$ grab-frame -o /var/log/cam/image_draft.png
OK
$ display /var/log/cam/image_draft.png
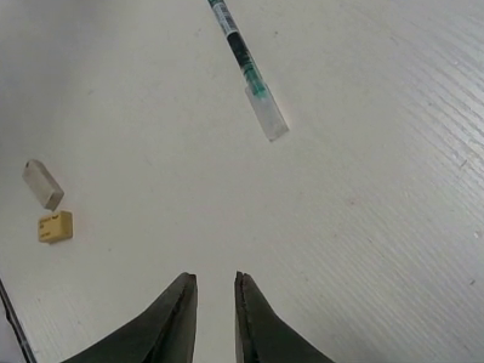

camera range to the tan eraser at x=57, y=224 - 40.5 cm
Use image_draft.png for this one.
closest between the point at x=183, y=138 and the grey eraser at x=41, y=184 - The point at x=183, y=138
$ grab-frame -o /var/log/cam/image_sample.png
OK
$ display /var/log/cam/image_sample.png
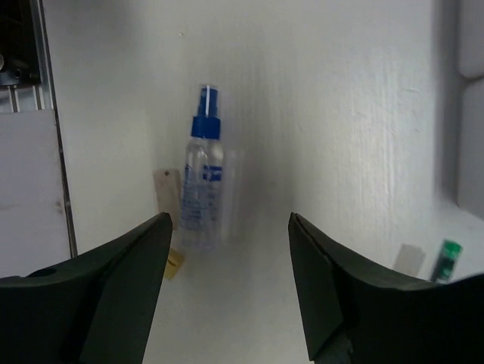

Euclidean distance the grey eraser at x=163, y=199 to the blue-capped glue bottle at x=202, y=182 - 4.6 cm
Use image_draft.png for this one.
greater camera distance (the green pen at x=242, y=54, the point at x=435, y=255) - The green pen at x=242, y=54
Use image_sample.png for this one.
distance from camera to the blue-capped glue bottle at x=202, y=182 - 23.7 cm
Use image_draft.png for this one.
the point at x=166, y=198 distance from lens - 35.7 cm
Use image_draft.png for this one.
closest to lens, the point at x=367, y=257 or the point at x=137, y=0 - The point at x=367, y=257
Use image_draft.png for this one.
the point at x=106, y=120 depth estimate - 41.1 cm
